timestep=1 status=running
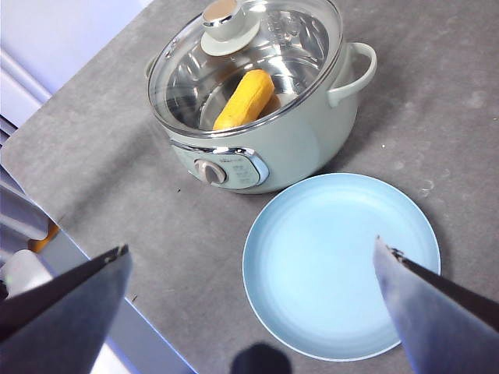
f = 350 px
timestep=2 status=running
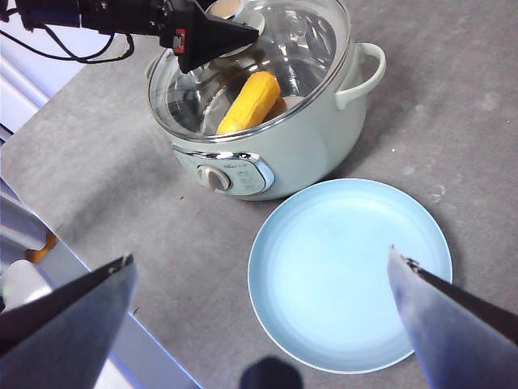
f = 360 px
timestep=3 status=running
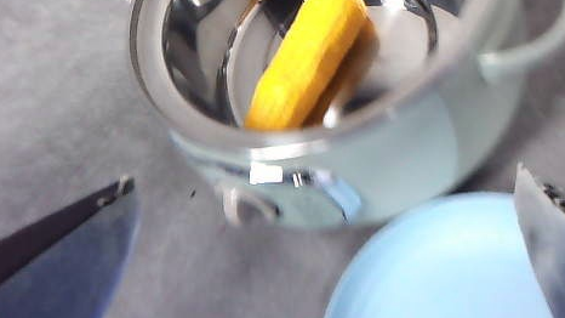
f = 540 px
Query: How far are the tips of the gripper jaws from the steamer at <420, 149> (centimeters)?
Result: 16.5 centimeters
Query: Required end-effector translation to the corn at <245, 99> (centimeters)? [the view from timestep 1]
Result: left: 1.2 centimeters, then up: 1.4 centimeters, then forward: 33.8 centimeters
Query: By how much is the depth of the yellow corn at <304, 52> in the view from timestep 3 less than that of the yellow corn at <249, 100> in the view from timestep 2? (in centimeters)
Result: 8.6 centimeters
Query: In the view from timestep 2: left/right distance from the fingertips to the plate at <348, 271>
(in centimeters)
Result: right: 8.6 centimeters
